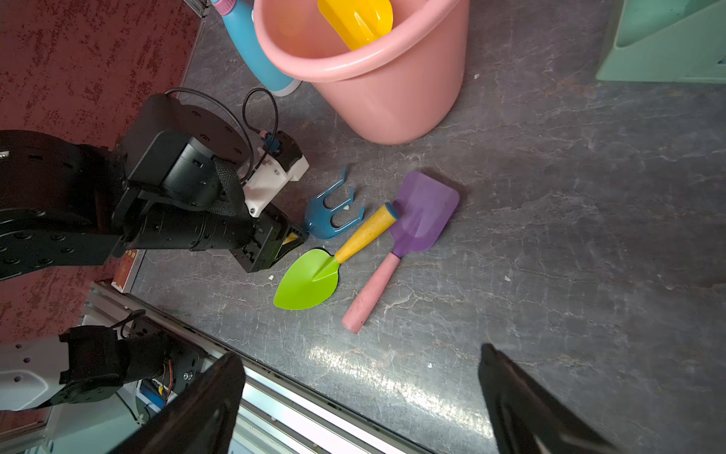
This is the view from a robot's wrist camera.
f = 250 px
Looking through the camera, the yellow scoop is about 319 millimeters away.
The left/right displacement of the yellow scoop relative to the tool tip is 1 millimeter right.
